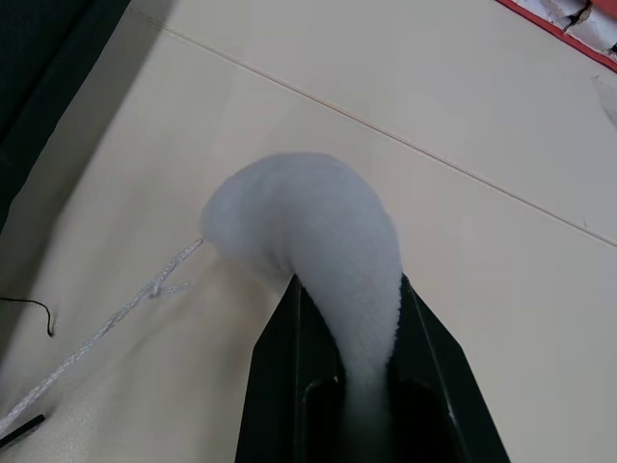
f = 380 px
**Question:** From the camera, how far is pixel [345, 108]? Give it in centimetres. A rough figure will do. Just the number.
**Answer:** 19

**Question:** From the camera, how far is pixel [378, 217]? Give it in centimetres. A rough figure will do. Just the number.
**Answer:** 7

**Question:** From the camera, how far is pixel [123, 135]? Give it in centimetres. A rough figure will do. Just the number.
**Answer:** 13

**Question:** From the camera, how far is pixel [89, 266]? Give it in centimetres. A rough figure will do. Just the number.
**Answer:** 11

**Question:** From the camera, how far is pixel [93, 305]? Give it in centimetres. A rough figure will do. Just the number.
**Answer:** 11

